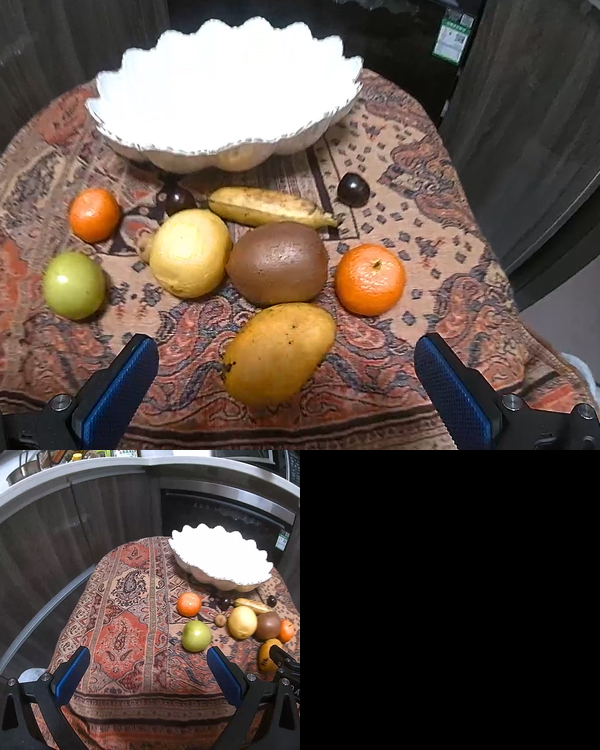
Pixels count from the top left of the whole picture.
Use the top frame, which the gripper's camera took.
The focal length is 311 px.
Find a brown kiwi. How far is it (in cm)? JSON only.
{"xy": [278, 263], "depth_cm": 17.7}
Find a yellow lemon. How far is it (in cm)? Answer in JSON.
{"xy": [190, 253], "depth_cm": 17.8}
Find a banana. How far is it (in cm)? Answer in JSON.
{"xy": [265, 206], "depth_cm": 22.8}
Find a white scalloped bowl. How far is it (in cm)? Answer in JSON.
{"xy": [226, 99], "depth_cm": 33.2}
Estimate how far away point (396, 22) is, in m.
0.358
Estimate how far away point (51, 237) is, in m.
0.231
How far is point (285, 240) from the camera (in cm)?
18.0
